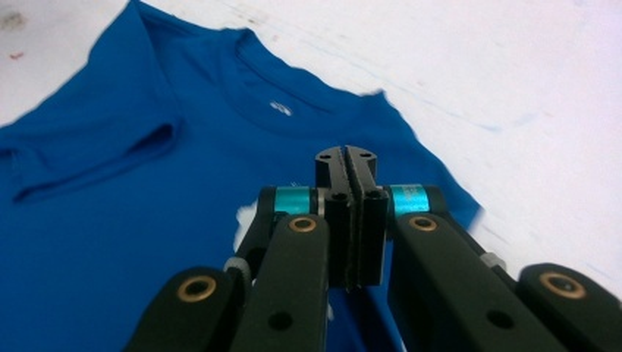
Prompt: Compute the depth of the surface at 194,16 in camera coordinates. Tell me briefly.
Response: 282mm or so.

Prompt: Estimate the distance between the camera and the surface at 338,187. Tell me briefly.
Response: About 95mm from the camera.

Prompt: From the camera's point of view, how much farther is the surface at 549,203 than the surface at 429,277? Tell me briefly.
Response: Roughly 127mm.

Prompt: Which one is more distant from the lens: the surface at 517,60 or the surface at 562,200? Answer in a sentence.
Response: The surface at 517,60 lies farther out.

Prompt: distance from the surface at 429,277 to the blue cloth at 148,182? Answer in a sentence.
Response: It comes to 197mm.

